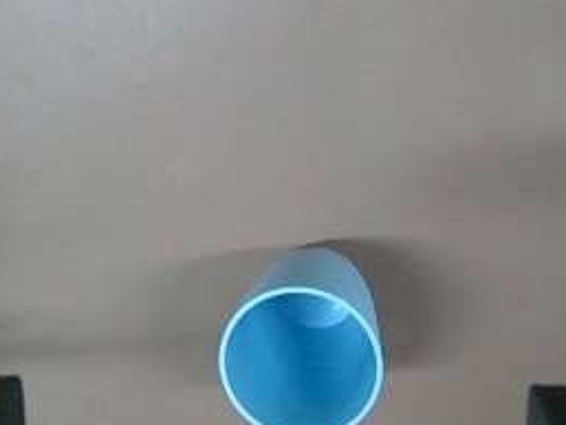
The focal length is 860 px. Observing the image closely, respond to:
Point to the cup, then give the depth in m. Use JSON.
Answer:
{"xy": [305, 366], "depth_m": 0.492}

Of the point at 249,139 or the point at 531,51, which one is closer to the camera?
the point at 531,51

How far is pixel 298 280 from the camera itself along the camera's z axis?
0.430 m

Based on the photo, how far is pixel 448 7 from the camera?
1.539ft

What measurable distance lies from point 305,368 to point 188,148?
14.3cm

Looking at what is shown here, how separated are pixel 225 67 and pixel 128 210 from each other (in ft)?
0.345

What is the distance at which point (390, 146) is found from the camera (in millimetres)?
493

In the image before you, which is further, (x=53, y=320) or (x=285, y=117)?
(x=53, y=320)

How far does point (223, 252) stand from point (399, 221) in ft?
0.351

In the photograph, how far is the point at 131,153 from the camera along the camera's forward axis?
20.15 inches

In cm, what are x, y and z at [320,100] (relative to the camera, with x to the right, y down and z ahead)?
(2.2, -6.5, 49.1)

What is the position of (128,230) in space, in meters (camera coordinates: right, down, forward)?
(-0.092, 0.009, 0.525)

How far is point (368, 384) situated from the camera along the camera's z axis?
17.32 inches

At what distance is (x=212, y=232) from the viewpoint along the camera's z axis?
51.9 cm

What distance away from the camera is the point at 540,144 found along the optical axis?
0.483 meters

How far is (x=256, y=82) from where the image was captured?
49.2cm

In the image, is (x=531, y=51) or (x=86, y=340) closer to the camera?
(x=531, y=51)

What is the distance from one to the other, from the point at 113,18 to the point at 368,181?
0.176 m
